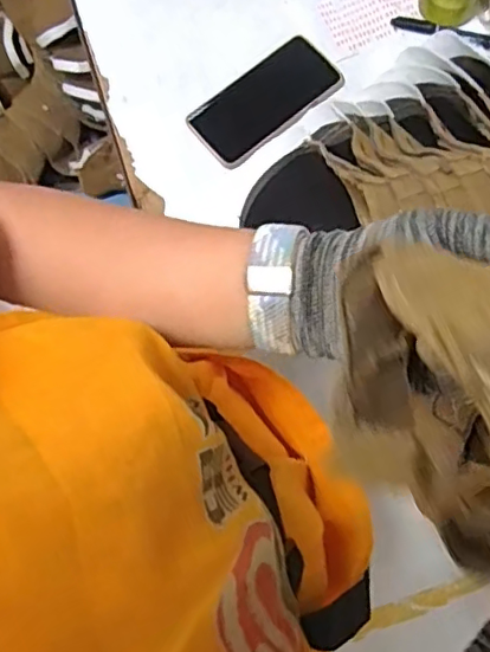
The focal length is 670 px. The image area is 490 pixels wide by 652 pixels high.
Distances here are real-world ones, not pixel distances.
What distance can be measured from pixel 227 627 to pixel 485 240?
195mm

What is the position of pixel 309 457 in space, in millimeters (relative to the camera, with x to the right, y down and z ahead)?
(48, 94, 480)

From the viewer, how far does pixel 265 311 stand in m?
0.336

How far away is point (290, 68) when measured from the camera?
734 millimetres

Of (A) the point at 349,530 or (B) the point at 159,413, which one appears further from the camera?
(A) the point at 349,530

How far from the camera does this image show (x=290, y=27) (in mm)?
756

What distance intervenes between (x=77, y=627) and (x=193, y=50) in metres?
0.681

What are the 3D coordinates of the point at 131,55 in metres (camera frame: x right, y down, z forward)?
(-0.123, -0.303, 0.770)

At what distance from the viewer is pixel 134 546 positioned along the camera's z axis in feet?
0.782

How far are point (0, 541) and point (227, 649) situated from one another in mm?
122

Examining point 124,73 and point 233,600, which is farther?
point 124,73

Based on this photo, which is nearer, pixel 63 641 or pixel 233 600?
pixel 63 641

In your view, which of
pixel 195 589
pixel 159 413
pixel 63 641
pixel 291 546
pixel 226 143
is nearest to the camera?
pixel 63 641

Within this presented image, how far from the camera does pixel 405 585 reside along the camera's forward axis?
58.5 cm

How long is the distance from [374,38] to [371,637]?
0.624 metres

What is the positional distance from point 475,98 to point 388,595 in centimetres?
43.6

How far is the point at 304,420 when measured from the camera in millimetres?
478

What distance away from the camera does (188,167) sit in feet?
2.368

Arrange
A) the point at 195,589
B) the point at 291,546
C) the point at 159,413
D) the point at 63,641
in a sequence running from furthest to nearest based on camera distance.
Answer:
the point at 291,546
the point at 159,413
the point at 195,589
the point at 63,641

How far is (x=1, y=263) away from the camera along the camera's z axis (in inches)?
13.83

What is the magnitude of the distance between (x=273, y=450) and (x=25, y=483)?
24.3 centimetres

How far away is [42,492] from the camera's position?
218mm

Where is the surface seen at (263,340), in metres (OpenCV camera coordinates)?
(0.011, 0.007, 0.347)
